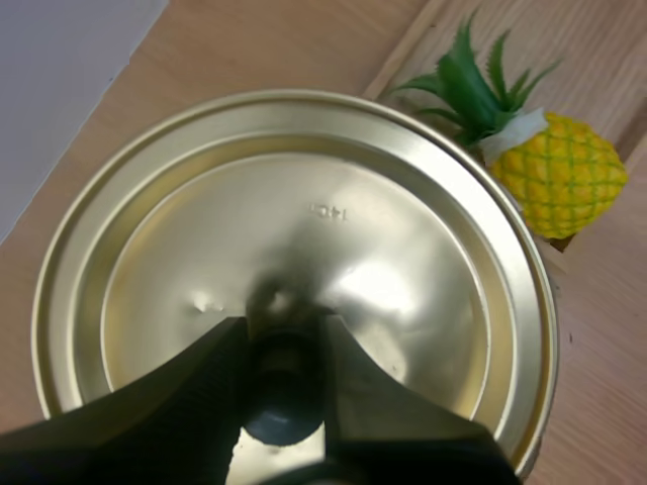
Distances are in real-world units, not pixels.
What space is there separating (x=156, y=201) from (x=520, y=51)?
0.24 metres

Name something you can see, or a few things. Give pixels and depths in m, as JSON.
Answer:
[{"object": "gold lid", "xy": [383, 232], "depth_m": 0.134}]

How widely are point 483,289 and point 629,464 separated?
0.22m

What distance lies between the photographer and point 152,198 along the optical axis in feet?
0.43

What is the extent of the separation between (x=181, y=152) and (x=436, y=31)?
0.20m

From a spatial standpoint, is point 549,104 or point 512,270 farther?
point 549,104

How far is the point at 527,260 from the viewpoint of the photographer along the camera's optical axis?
126 mm

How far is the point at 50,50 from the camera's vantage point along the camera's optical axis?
10.14 inches

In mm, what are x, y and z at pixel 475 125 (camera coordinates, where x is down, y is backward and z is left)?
(-63, -212, -79)

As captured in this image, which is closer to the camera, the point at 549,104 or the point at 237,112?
the point at 237,112

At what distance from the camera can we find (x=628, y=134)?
0.827 feet

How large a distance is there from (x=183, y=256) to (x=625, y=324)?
0.904 feet

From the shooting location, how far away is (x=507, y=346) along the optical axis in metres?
0.13

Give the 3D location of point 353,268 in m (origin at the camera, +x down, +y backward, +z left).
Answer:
(0.009, -0.136, -0.008)

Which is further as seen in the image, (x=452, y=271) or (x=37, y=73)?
(x=37, y=73)

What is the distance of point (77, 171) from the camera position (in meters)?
0.26

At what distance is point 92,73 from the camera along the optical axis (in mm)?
253

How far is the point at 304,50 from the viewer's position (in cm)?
26.1
